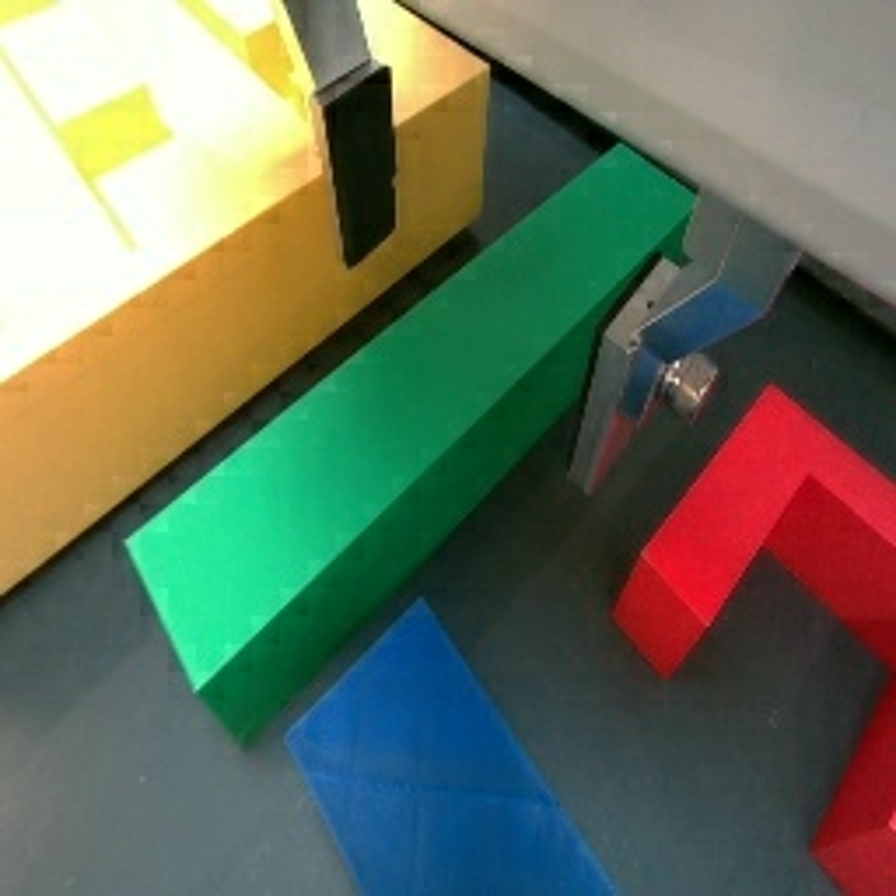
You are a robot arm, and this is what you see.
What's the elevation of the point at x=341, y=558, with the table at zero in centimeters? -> 3.4
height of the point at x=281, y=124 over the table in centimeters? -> 4.4
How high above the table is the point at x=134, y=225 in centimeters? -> 5.2
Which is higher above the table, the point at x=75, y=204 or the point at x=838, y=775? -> point at x=75, y=204
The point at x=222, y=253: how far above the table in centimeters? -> 4.9
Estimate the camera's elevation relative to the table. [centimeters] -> 15.3
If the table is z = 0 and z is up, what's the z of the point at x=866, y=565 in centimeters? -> 1.9
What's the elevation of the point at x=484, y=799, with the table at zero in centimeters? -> 3.7
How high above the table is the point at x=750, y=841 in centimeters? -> 0.0
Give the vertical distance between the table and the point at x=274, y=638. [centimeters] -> 2.9
